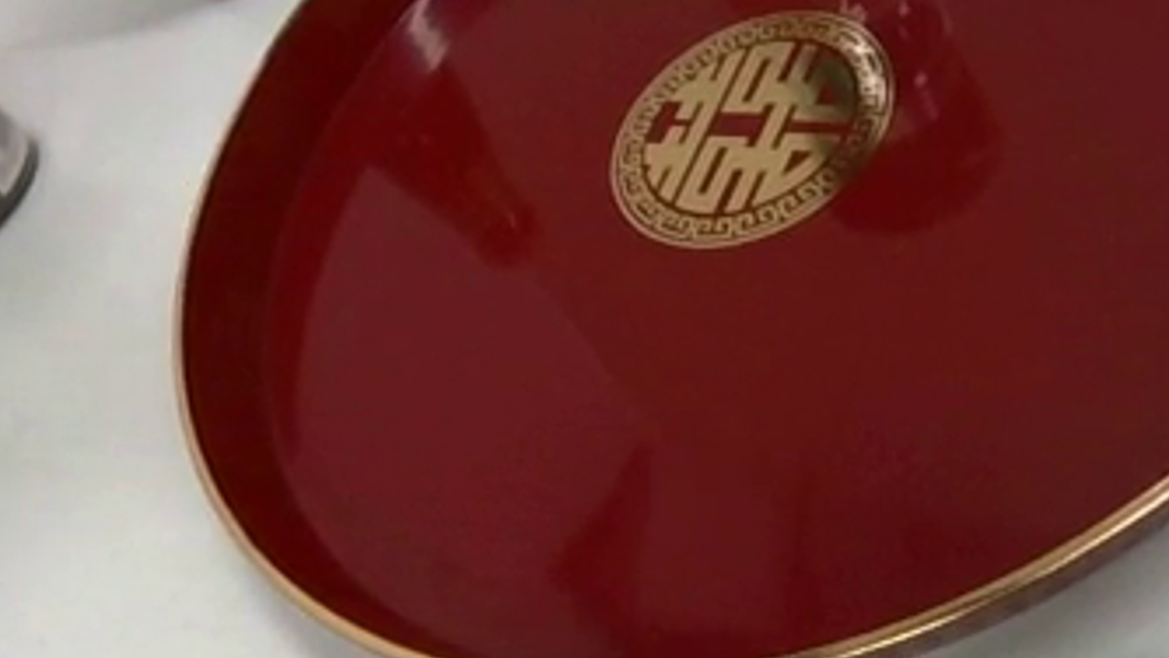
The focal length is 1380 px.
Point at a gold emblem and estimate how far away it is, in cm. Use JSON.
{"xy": [768, 117], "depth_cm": 32.1}
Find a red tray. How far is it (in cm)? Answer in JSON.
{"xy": [687, 309], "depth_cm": 30.6}
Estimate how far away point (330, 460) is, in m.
0.338
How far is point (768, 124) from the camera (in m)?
0.320
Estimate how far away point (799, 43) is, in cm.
32.8
